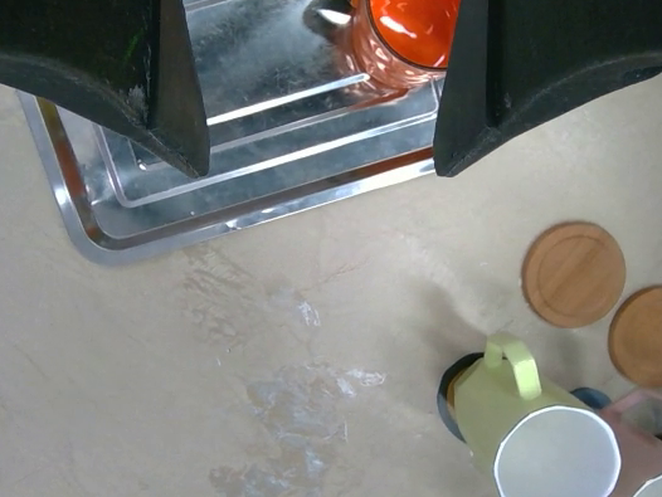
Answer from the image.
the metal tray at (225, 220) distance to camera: 38.5 cm
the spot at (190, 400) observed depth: 41.4 cm
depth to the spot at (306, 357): 41.7 cm
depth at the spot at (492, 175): 40.7 cm
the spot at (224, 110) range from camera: 37.7 cm
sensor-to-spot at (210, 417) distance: 41.8 cm
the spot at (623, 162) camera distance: 41.6 cm
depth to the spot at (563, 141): 40.8 cm
